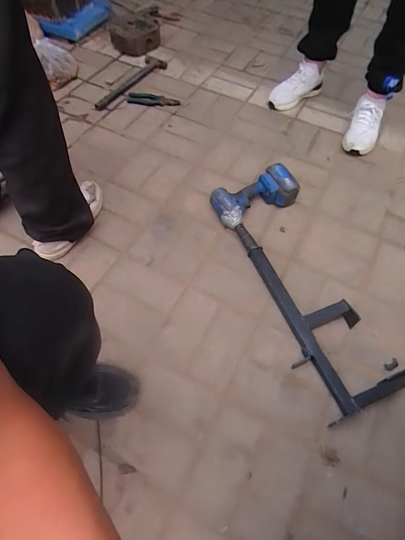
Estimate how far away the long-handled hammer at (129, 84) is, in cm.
129.1
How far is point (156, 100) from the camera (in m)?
1.250
